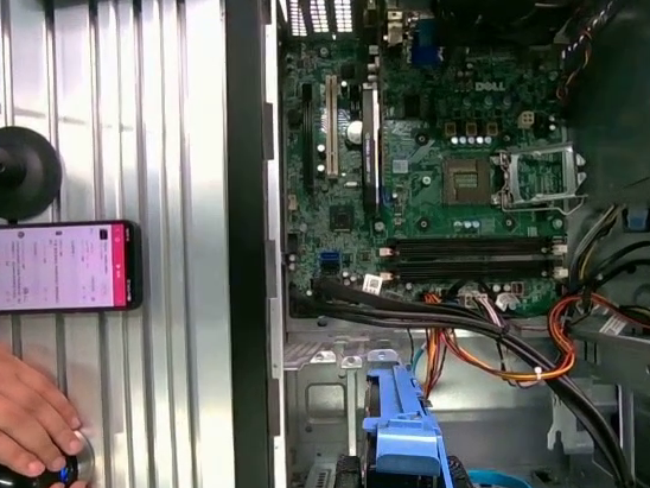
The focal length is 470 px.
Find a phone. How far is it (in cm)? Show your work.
Position in the image: (71, 266)
Edges: (65, 223), (69, 311)
Span in the image = sqrt((69 - 65)^2 + (311 - 223)^2) = 88 px
Physical span ≈ 7.8 cm
Distance = focal length * physical span / span in the image = 470 * 7.8 / 88 = 41.7 cm
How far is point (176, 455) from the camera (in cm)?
42.4
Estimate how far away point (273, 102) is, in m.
0.26
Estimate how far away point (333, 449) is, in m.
0.42
